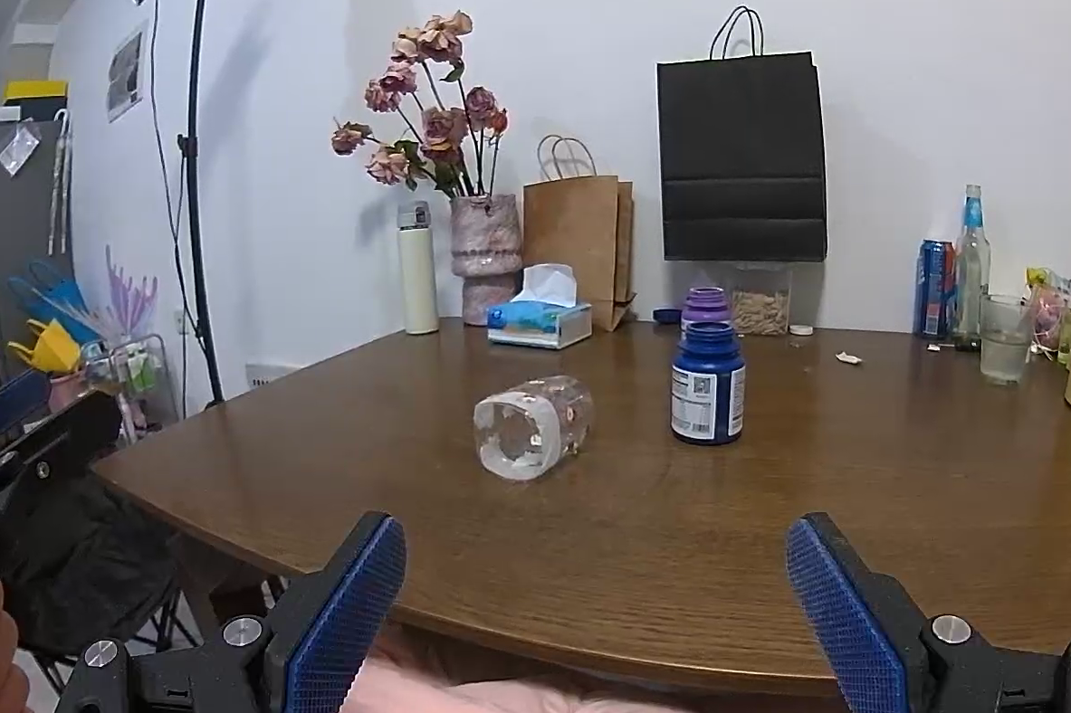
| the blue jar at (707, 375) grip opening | 0.062m |
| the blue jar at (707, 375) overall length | 0.104m |
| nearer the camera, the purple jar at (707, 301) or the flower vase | The purple jar |
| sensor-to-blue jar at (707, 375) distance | 0.450m |
